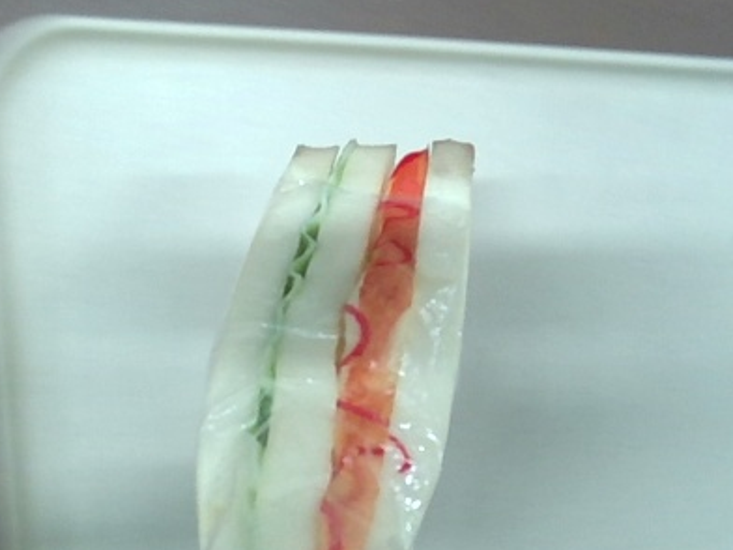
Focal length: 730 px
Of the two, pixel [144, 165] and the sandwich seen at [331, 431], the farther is pixel [144, 165].
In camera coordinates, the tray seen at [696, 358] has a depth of 26.9 cm.
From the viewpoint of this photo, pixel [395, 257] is 13.5 cm away.
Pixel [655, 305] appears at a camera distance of 26.5 cm.
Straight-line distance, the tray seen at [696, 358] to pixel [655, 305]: 2.7 cm.
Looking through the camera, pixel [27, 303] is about 24.6 cm away.
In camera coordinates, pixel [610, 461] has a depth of 27.3 cm.
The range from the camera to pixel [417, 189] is 14.3 cm.
